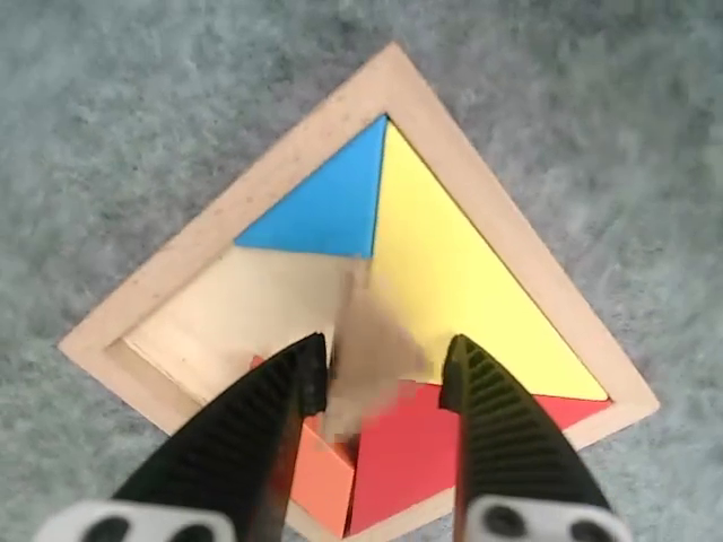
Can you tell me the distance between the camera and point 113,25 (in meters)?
0.108

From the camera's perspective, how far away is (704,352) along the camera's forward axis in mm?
146

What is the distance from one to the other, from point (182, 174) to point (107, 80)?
2.5 cm

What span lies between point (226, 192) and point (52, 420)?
105mm

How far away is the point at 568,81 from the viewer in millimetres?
112

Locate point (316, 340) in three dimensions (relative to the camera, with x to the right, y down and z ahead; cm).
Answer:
(-1.3, 1.6, 12.0)

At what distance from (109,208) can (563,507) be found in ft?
0.389

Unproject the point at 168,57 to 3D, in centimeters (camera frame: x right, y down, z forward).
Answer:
(-4.4, -4.6, 11.1)

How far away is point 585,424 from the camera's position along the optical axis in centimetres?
14.9

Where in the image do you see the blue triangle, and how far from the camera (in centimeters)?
(323, 210), 11.8 centimeters

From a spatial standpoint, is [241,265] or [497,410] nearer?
[497,410]

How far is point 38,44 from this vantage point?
0.360 ft

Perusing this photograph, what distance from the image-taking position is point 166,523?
0.232 feet

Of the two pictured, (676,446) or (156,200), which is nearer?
(156,200)

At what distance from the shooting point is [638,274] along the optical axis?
0.135m

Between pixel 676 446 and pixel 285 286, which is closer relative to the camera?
pixel 285 286

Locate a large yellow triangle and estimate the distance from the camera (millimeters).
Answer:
(463, 294), 128 millimeters

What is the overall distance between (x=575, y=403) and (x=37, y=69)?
15.9cm

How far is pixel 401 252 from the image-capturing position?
0.404 feet

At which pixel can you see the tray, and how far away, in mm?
(168,309), 140 mm
